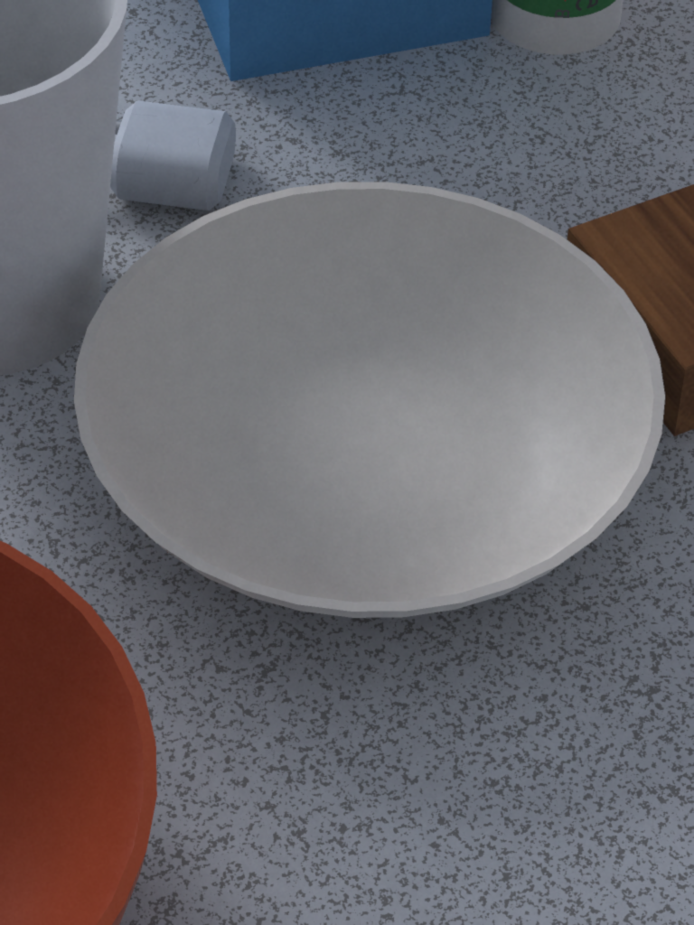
The surface at column 236, row 864 and the bowl at column 369, row 398 differ in depth, and the closer of them is the surface at column 236, row 864.
The plug at column 173, row 154 and the surface at column 381, row 660 differ in depth, and the closer of them is the surface at column 381, row 660.
The surface at column 185, row 517 and the surface at column 104, row 882 differ in depth, and the closer of them is the surface at column 104, row 882.
The surface at column 596, row 830 and the surface at column 70, row 333 differ in depth, and the closer of them is the surface at column 596, row 830.
The distance between the camera and the surface at column 86, row 398 comes out to 669 mm.
